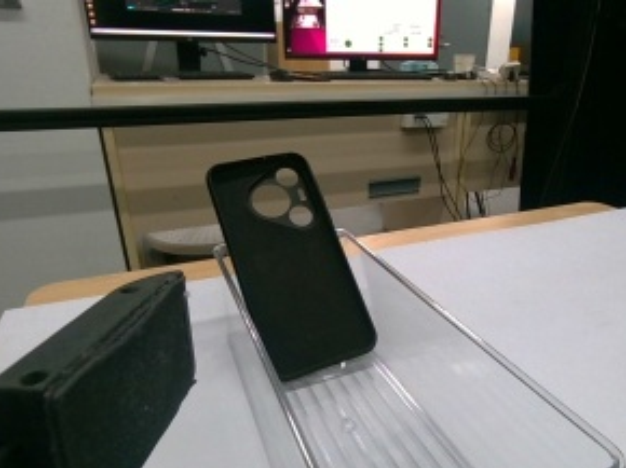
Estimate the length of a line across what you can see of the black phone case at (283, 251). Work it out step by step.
Real size: about 16.7 cm
Opposite edges: (247, 159), (329, 366)
Apparent size = sqrt((329 - 247)^2 + (366 - 159)^2) = 223 px
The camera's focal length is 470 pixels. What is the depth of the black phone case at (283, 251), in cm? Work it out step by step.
Distance from the camera = focal length * real size / apparent size = 470 * 16.7 / 223 = 35.2 cm
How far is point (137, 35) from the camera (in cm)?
152.2
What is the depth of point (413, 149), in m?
1.669
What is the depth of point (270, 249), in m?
0.334
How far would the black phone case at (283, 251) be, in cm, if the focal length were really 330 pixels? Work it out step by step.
Distance from the camera = focal length * real size / apparent size = 330 * 16.7 / 223 = 24.7 cm
